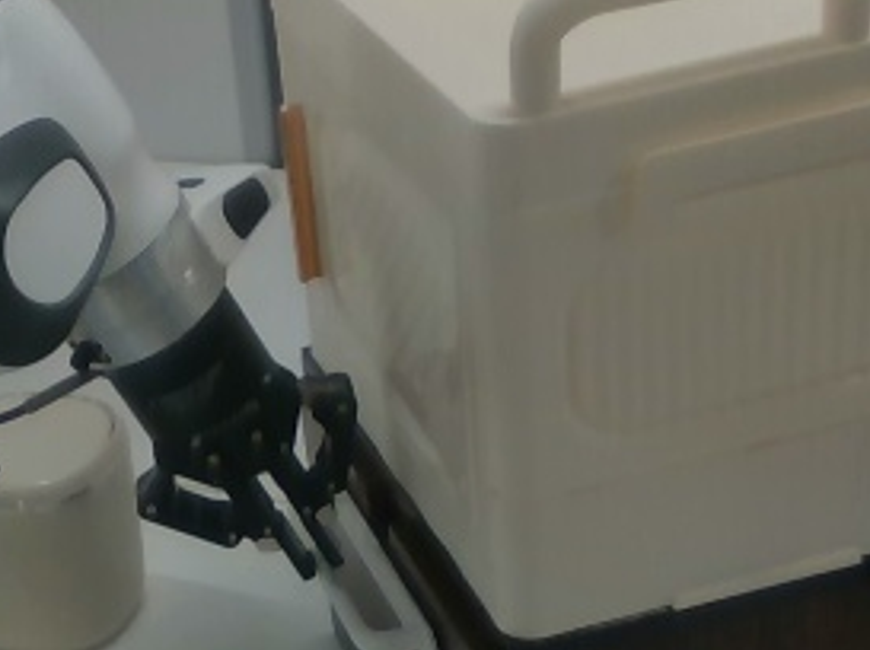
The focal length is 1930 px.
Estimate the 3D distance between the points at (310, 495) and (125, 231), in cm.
19.3
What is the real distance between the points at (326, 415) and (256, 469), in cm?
4.6
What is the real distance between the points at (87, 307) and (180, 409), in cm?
7.4
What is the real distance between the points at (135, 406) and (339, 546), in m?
0.15
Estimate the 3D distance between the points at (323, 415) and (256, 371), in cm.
5.2
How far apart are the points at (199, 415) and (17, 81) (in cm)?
19.1
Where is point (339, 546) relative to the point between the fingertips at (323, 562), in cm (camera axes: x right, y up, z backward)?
0.8, 0.8, 1.4
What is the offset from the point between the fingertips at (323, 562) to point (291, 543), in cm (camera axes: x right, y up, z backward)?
-1.8, 1.0, 2.1
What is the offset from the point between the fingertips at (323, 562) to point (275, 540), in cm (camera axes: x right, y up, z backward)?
-2.7, 1.1, 2.6
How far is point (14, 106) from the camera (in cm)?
82.9
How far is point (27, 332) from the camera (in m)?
0.82
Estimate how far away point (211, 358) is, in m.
0.93
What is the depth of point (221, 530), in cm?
101.9
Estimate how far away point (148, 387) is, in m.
0.94
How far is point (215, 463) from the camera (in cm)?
98.4
